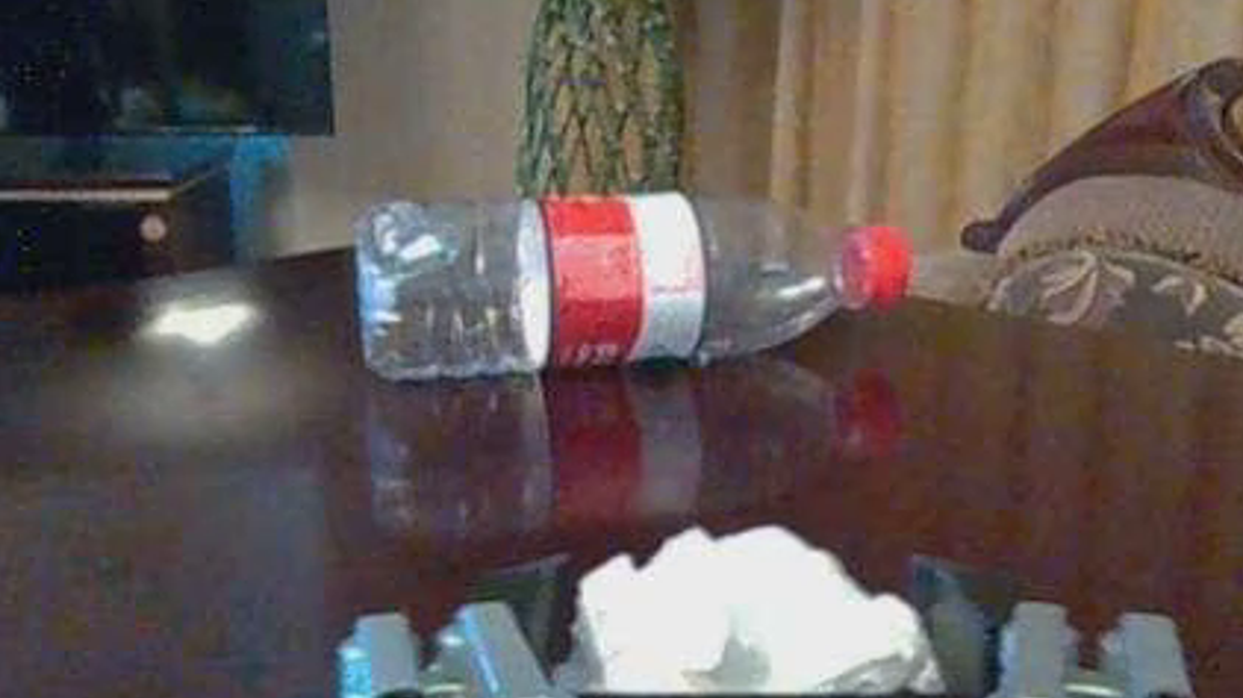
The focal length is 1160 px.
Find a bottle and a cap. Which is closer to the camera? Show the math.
Bottle: pixel (528, 284), depth ≈ 39.3 cm
Cap: pixel (873, 260), depth ≈ 45.1 cm
Comparison: 39.3 < 45.1
Closer: bottle
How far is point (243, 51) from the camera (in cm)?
218.6
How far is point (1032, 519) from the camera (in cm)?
30.5
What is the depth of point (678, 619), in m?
0.19
